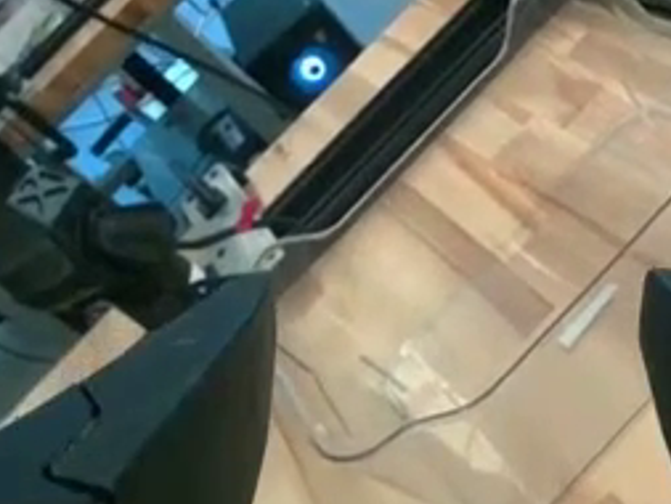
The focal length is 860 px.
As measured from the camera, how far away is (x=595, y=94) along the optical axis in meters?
0.528

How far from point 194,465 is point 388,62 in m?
0.676

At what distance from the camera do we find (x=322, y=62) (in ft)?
6.540

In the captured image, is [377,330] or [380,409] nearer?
[380,409]

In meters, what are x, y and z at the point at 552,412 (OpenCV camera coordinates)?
(0.105, 0.076, 0.415)

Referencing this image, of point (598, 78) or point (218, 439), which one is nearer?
point (218, 439)

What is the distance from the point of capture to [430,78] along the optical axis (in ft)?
2.118

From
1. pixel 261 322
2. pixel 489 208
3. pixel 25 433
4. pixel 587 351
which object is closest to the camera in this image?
pixel 25 433

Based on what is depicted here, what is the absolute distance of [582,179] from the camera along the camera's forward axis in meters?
0.493

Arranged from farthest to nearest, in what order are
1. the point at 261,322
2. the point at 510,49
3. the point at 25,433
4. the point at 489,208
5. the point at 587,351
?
the point at 510,49 → the point at 489,208 → the point at 587,351 → the point at 261,322 → the point at 25,433

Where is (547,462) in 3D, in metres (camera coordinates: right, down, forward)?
(0.098, 0.096, 0.402)

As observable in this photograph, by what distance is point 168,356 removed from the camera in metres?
0.084

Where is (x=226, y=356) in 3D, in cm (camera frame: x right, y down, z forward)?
(-1.0, 1.0, 8.7)

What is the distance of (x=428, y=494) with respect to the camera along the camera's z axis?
0.439 metres

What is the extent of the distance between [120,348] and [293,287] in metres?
0.194

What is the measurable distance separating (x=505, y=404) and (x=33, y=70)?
53.92 inches

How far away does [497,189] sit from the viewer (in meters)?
0.539

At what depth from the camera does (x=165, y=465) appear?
73 mm

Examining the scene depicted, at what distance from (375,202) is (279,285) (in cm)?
8.9

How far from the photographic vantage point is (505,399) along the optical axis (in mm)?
440

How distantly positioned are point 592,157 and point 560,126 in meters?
0.044

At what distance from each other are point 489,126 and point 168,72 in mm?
2400
